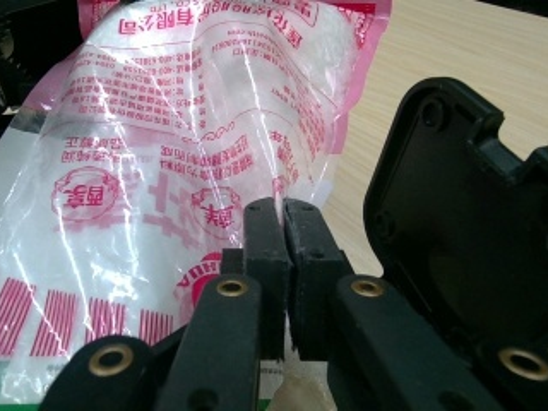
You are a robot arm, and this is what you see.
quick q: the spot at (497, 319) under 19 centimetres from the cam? Yes
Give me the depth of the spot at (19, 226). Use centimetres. 10.5 centimetres or so.
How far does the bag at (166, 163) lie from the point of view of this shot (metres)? I'd say 0.127 metres.
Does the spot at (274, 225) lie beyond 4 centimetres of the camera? Yes
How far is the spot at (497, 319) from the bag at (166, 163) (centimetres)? That's roughly 10.4 centimetres.
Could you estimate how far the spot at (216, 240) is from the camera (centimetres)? The camera is 12.2 centimetres from the spot at (216, 240).
